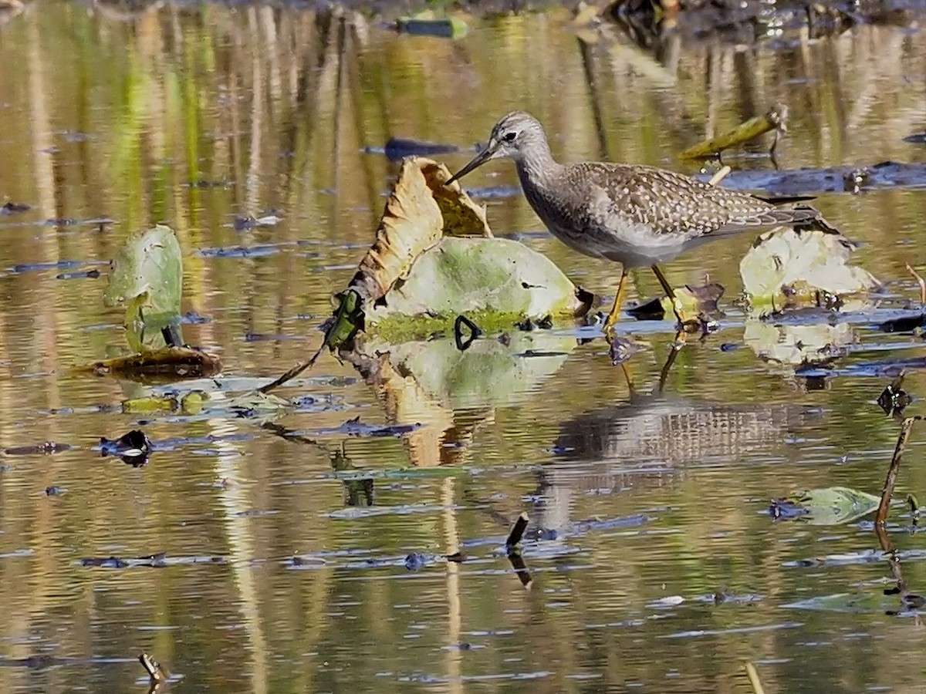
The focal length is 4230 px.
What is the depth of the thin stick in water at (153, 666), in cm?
744.1
